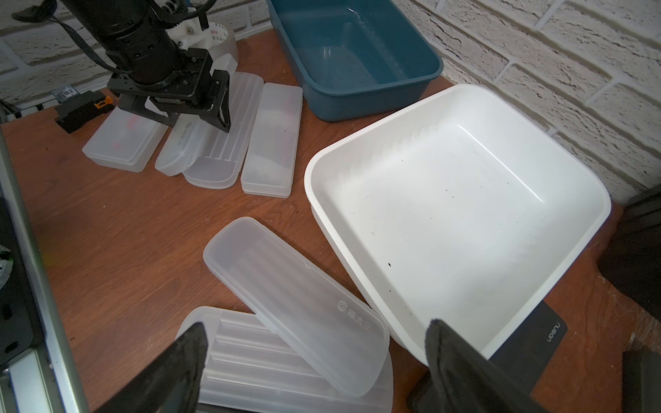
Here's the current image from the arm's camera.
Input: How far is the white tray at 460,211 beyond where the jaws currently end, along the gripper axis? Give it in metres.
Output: 0.232 metres forward.
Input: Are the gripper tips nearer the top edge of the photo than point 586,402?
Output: Yes.
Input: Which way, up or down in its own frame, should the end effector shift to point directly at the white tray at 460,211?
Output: It's down in the gripper's frame.
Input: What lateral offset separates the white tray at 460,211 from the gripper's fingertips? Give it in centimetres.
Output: Something like 20.1 centimetres to the right.
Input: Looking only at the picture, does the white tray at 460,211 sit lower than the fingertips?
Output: No.
